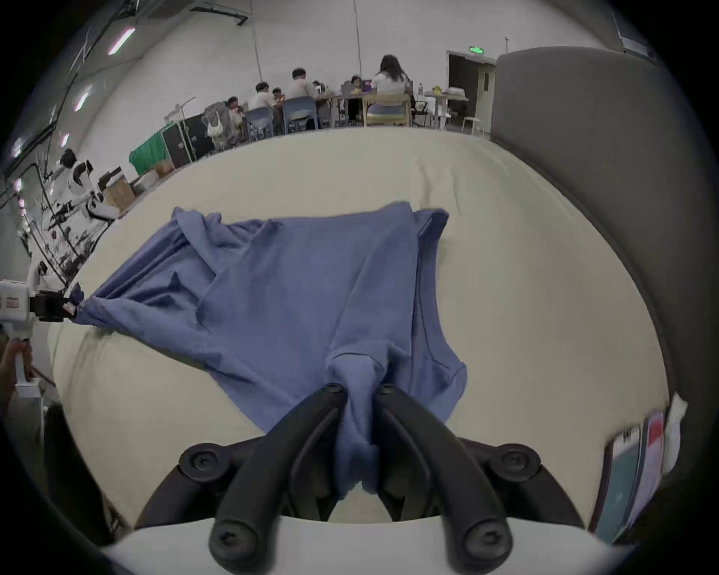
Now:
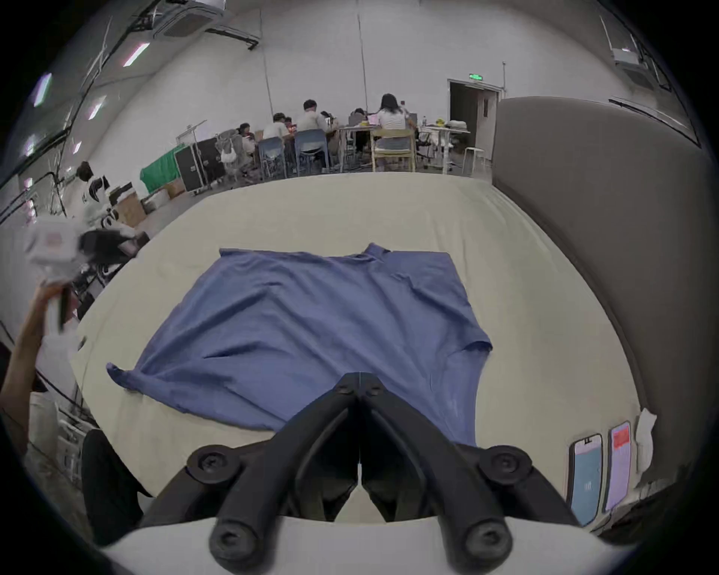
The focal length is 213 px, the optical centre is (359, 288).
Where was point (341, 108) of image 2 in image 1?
[333, 78]
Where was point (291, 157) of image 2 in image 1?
[280, 126]
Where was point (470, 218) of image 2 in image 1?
[464, 161]
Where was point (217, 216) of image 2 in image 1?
[190, 179]
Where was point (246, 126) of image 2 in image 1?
[234, 100]
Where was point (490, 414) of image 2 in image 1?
[500, 406]
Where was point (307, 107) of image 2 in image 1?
[296, 75]
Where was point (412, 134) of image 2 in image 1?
[408, 101]
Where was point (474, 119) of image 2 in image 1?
[474, 92]
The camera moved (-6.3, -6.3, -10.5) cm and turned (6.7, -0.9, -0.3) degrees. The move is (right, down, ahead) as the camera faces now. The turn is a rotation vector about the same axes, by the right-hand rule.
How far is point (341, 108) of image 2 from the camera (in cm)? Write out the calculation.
In image 1: (333, 78)
Lens distortion: too large to triangulate
Depth by eye ≈ 411.6 cm
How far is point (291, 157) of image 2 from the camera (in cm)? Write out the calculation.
In image 1: (280, 126)
Lens distortion: too large to triangulate
Depth by eye ≈ 301.4 cm
